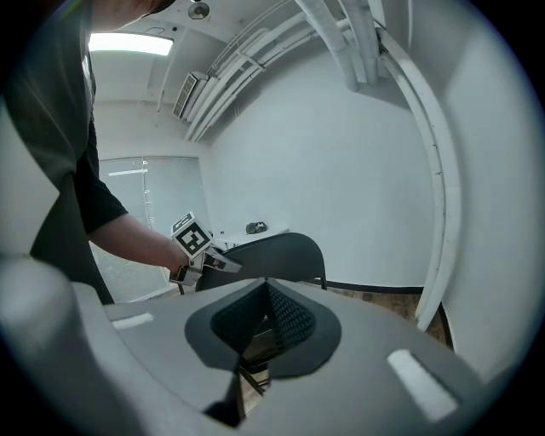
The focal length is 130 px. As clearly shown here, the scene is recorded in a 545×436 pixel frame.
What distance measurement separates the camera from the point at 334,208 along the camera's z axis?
1182mm

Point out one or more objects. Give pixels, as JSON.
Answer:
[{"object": "curved backrest", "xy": [280, 253]}]

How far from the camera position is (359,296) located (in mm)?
1045

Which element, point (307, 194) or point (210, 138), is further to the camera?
point (210, 138)

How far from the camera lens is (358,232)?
1072mm

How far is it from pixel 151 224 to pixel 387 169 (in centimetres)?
312.6

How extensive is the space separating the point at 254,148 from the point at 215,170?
46.23 inches

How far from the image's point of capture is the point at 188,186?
7.192ft

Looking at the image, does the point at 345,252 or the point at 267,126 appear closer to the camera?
the point at 345,252

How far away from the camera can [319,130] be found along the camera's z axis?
1099 mm

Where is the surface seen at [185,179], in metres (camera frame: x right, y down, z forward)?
(-1.644, -0.701, 2.141)

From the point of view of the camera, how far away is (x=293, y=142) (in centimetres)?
130.5

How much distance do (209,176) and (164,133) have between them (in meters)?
1.246

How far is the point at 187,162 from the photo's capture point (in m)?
2.164

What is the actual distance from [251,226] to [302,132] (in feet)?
4.312

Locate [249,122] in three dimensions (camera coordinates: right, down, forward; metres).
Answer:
(-0.319, -1.379, 1.638)

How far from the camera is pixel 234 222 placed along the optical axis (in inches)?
90.98

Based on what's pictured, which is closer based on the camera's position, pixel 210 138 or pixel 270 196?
pixel 270 196
